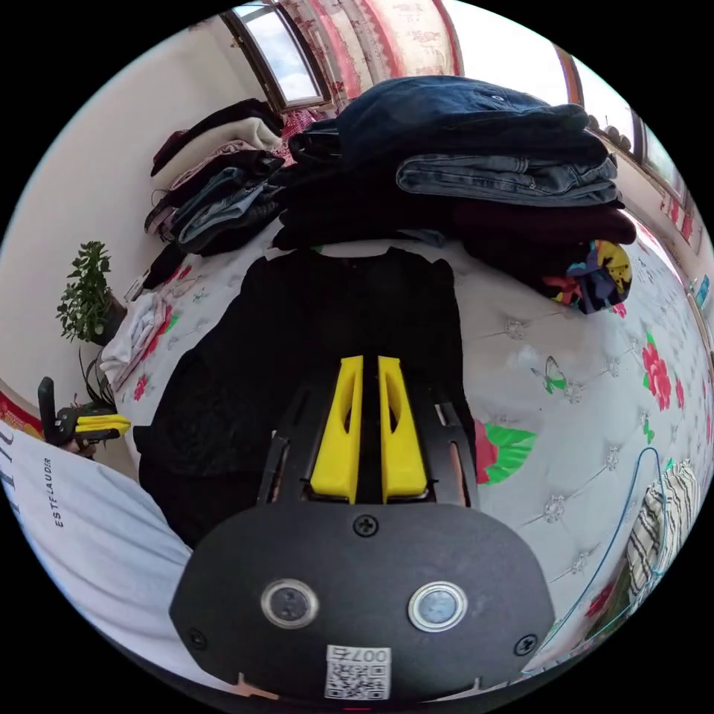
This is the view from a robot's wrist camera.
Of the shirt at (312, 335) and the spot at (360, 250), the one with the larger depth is the spot at (360, 250).
